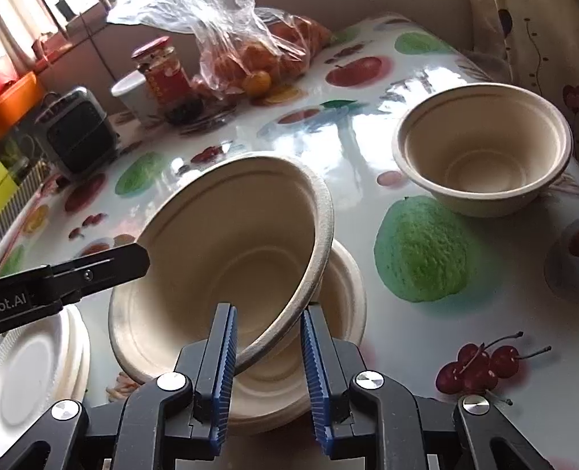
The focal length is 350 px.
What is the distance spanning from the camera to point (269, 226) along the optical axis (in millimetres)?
197

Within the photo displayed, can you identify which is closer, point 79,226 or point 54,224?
point 79,226

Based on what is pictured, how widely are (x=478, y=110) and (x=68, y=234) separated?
49.3 centimetres

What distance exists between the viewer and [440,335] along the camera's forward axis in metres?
0.186

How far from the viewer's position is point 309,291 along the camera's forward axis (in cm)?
12.1

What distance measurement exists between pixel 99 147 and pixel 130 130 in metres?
0.099

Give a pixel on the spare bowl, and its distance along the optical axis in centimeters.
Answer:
[486,157], 24.7 centimeters

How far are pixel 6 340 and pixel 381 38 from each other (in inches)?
25.99

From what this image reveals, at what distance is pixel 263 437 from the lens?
0.179 meters

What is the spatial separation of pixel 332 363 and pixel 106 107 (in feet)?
2.868

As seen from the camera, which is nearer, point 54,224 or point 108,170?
point 54,224

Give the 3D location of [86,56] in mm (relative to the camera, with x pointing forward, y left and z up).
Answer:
(659, 477, 424)

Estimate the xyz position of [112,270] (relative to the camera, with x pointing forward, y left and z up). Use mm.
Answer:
(156, 86, -18)

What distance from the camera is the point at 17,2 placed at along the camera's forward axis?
579mm

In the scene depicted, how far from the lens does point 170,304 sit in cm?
19.0

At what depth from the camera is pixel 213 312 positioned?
19.7 cm

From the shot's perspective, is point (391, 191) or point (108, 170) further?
point (108, 170)

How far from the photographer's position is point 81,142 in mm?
483
